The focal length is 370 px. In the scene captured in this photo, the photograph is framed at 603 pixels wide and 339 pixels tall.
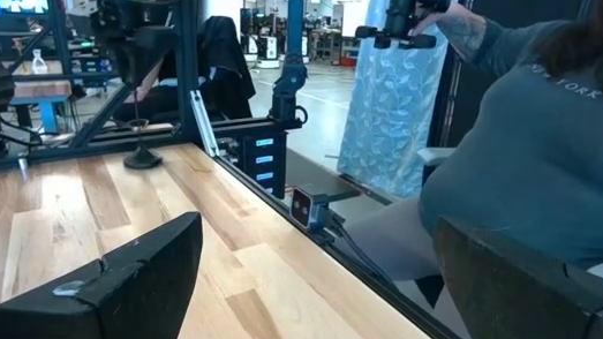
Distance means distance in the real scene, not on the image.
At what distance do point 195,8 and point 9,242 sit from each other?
527 millimetres

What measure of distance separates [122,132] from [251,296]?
1.903 feet

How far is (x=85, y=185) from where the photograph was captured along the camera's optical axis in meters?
0.592

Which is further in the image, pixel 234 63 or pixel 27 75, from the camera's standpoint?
pixel 234 63

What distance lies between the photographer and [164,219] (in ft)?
1.651

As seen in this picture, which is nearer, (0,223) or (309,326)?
(309,326)

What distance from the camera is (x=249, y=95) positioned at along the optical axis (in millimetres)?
2223

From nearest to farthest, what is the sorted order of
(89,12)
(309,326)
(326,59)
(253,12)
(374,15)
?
(309,326), (89,12), (374,15), (253,12), (326,59)

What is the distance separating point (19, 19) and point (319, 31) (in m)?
2.980

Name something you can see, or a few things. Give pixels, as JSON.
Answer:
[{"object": "seated person", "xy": [548, 151]}]

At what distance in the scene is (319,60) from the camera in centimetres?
452.6

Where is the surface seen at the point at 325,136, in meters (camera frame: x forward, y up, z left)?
(3.409, 0.297, -0.215)

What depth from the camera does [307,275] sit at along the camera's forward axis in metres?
0.409

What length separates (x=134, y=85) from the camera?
2.115 ft

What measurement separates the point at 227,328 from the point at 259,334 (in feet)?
0.099

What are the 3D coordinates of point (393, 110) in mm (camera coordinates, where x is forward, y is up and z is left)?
(2421, 381, -590)

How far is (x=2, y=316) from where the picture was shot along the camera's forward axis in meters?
0.042

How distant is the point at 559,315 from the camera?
0.223 ft
